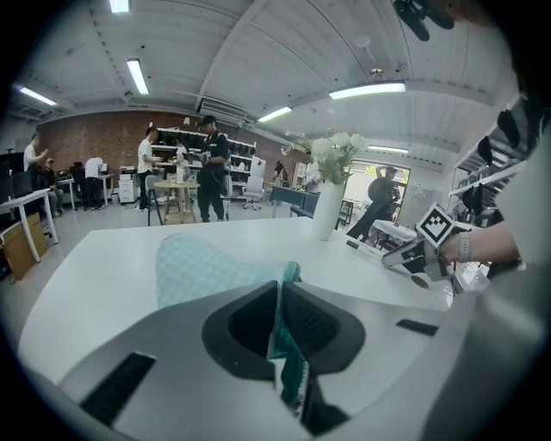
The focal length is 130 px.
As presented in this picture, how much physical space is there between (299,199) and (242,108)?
3342mm

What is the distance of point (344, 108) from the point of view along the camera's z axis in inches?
89.28

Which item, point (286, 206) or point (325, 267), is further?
point (286, 206)

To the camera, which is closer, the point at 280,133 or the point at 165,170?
the point at 165,170

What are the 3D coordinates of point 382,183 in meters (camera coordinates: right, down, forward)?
(0.628, -0.224, 0.647)

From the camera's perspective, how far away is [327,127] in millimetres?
3468

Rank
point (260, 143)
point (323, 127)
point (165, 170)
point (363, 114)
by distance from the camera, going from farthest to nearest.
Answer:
point (260, 143) → point (323, 127) → point (165, 170) → point (363, 114)

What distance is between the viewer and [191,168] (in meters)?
3.000

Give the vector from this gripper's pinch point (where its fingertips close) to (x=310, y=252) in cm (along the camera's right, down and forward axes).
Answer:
(7.1, 2.8, 20.3)

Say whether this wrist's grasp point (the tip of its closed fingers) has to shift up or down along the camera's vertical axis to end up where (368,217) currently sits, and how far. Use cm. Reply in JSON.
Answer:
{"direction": "up", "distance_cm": 6.9}

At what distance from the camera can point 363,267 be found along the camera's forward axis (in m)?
0.276

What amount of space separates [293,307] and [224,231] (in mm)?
308

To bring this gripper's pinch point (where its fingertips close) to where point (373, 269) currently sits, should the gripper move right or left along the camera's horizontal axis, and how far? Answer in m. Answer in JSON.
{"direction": "right", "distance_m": 0.228}

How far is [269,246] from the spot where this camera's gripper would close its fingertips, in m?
0.203

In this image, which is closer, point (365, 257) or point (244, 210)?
point (365, 257)

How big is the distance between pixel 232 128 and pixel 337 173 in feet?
15.125

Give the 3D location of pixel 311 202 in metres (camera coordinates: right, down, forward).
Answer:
(0.530, -0.279, 2.060)

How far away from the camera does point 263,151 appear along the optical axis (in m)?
4.465

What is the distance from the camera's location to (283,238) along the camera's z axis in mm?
369

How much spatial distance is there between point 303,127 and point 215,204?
3960mm

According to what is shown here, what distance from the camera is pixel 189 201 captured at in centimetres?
169.2

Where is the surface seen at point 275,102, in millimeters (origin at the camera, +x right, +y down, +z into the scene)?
(-88, -2999, 2661)

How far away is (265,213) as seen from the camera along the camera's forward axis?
3.545 metres

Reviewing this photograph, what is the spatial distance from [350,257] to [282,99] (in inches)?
145.80

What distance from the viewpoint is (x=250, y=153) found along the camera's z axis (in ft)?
12.696

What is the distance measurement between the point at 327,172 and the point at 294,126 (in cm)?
476.6

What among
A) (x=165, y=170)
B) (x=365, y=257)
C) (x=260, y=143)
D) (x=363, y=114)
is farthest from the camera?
(x=260, y=143)
